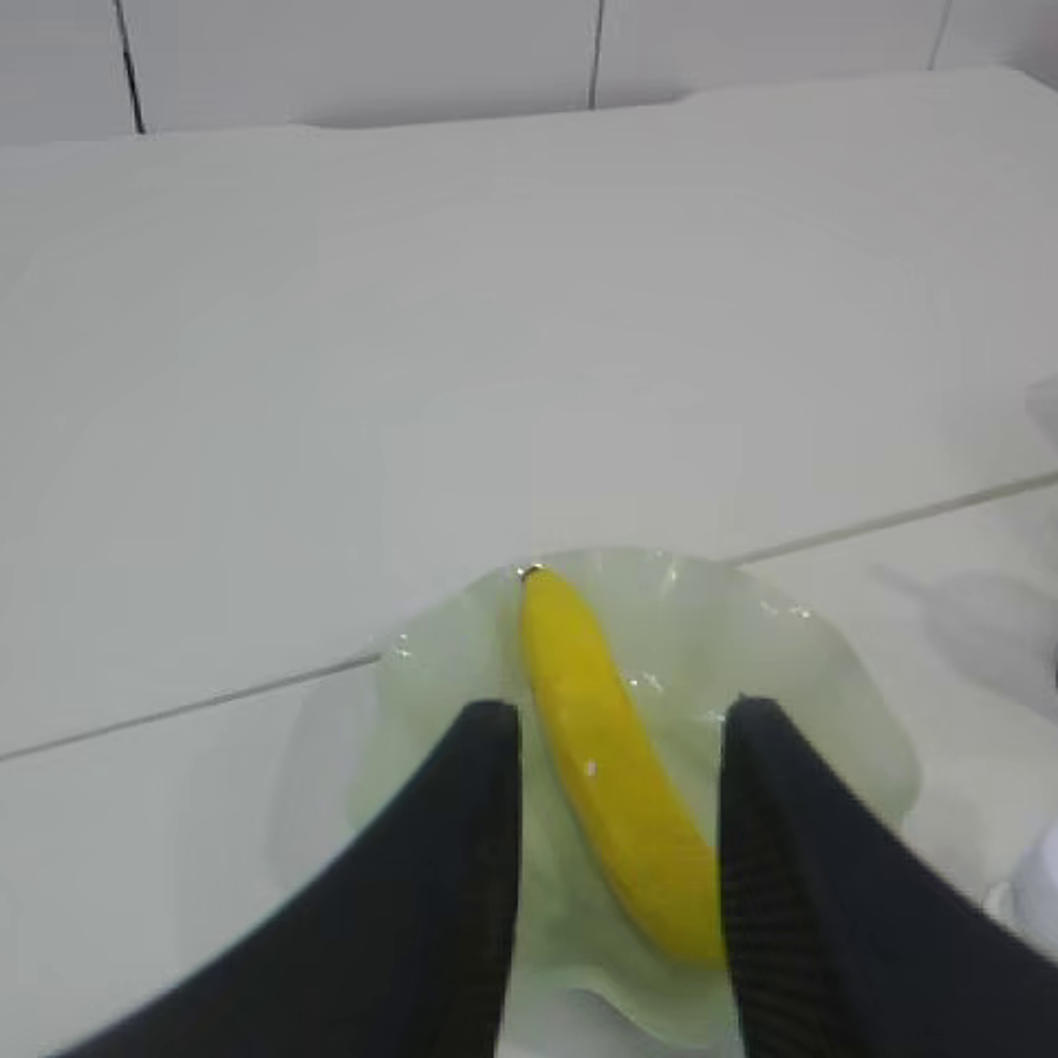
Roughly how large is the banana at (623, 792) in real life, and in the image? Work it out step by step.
Actual size ≈ 17.3 cm
Edges: (522, 591), (709, 964)
Apparent size = sqrt((709 - 522)^2 + (964 - 591)^2) = 417 px
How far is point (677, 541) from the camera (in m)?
0.594
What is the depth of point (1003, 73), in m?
1.193
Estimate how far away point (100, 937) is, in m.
0.405
